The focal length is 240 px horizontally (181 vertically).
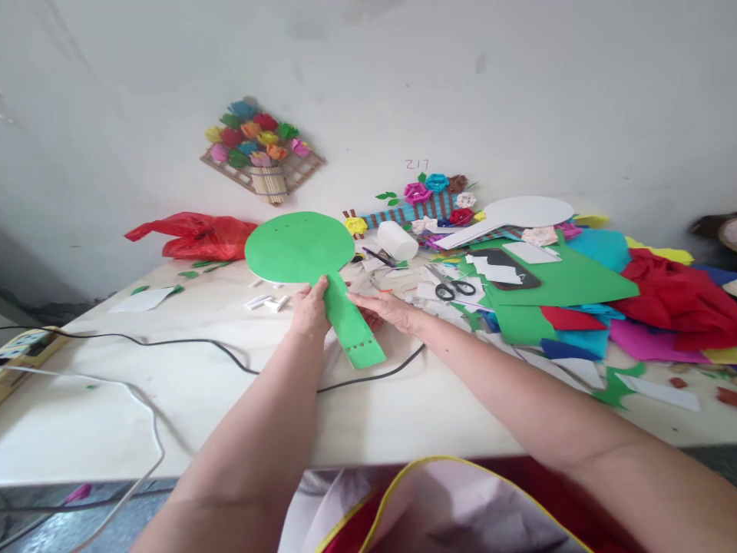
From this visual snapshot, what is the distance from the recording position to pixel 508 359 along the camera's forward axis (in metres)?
0.254

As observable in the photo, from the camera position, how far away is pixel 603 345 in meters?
0.335

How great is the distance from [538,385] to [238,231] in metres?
0.723

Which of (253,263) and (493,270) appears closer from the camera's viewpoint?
(253,263)

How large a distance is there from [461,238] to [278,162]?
0.528 meters

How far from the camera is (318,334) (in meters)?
0.325

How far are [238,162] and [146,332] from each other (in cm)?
53.3

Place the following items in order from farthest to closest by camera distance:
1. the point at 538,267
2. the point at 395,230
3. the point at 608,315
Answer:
the point at 395,230, the point at 538,267, the point at 608,315

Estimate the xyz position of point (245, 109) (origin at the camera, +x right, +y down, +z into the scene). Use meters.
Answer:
(-0.265, -0.481, 0.513)

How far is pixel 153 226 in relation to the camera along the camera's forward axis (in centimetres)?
63.3

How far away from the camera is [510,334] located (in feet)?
1.166

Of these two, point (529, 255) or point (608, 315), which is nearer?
point (608, 315)

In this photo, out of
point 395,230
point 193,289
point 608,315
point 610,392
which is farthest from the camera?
point 395,230

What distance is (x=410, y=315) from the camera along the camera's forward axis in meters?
0.315

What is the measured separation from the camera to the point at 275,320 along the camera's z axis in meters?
0.424

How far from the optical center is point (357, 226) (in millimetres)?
714

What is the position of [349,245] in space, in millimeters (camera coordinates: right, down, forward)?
(-33, -71, 412)

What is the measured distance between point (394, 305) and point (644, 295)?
1.101ft

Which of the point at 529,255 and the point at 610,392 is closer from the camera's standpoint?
the point at 610,392

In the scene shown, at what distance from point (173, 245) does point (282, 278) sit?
0.484 metres

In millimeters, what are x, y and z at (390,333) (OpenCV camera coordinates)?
(34, 117, 375)

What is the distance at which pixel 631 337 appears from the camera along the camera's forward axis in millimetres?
337

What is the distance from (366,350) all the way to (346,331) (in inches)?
1.70
